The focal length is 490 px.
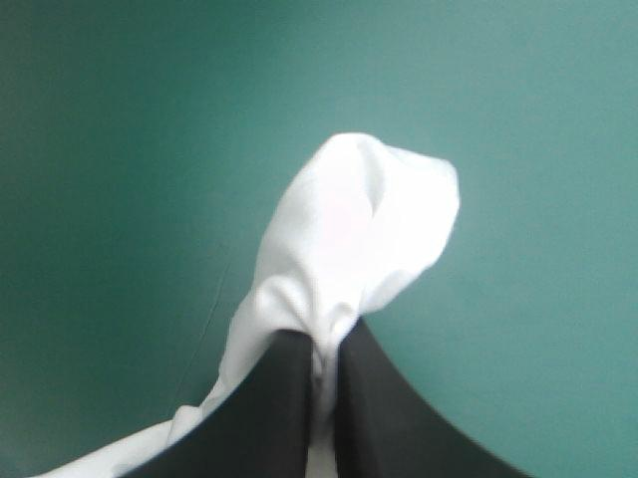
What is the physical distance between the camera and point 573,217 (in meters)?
0.23

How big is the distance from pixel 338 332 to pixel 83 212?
0.588 feet

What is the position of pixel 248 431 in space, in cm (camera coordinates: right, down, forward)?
(-1.0, 3.1, 7.0)

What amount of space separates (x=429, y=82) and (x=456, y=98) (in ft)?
0.05

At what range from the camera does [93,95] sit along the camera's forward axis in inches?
9.92

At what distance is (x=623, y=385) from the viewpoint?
0.22m

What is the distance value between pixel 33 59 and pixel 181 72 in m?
0.08

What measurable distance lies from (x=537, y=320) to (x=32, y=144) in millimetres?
255

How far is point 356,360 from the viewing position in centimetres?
9.2

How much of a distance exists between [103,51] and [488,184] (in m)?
0.21

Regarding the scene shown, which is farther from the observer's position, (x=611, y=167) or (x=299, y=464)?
(x=611, y=167)

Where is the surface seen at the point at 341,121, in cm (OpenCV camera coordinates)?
(1.2, -4.7, 24.7)

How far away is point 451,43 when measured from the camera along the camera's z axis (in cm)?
25.5

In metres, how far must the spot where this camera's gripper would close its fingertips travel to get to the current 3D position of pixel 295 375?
0.04

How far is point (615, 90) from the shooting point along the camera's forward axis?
24.7cm

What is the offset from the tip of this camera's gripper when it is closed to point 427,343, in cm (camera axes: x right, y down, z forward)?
(4.8, 2.5, 10.1)

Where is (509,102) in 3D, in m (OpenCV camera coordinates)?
(0.096, -0.057, 0.247)

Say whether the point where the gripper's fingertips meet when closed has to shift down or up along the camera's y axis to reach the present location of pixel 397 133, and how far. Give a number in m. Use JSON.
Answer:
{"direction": "up", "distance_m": 0.073}

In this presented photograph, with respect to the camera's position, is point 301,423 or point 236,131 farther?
point 236,131

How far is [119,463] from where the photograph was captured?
205mm

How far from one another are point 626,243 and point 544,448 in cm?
10.0

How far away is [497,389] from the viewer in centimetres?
21.8

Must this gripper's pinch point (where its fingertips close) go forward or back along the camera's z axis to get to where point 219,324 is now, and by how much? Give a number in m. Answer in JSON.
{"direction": "forward", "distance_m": 0.103}

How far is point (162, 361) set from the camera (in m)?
0.22

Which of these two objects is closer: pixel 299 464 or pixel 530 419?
pixel 299 464
